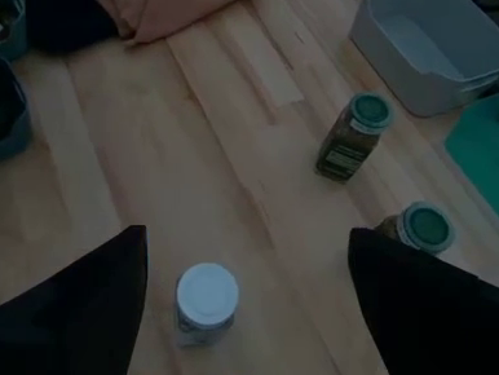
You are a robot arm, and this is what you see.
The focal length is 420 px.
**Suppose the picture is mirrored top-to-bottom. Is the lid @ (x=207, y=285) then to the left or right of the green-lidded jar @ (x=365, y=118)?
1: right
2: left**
2

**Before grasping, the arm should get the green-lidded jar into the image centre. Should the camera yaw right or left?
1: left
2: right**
2

